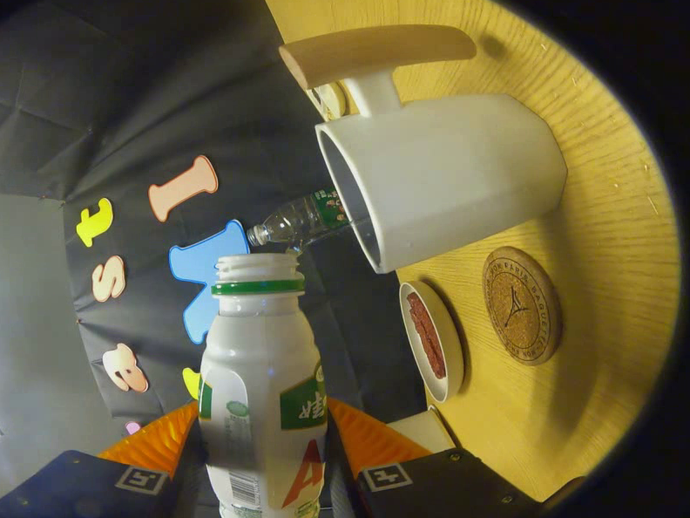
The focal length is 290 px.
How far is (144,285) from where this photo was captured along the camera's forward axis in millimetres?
832

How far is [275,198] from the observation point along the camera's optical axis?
819mm

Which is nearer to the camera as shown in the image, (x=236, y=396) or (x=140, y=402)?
(x=236, y=396)

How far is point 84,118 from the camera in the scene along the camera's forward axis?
0.568 meters

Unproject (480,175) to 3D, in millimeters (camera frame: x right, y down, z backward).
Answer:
(47, -32, -84)

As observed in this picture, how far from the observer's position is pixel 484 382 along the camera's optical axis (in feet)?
0.747

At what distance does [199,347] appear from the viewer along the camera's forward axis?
0.781 meters

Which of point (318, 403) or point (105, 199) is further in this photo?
point (105, 199)

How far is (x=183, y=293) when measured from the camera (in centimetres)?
81.0

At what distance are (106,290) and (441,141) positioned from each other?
1.258 meters

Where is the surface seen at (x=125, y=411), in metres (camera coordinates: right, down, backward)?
(-0.875, 0.736, -0.767)

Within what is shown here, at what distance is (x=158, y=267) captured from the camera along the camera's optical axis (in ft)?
2.734

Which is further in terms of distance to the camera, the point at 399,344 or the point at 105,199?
the point at 105,199

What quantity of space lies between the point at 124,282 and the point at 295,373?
43.52 inches

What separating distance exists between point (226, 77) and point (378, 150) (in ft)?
3.197

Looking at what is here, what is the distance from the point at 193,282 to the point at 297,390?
2.807 ft

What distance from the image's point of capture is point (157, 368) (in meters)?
0.786

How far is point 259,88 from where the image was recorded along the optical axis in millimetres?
786

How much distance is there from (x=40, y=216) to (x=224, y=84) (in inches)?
48.56

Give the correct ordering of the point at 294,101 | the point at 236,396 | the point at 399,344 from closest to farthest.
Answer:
1. the point at 236,396
2. the point at 399,344
3. the point at 294,101

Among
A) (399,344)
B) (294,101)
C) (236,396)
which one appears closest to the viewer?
(236,396)

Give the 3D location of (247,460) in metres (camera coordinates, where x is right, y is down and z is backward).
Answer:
(-0.031, 0.087, -0.078)

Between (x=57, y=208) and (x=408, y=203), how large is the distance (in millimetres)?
1732
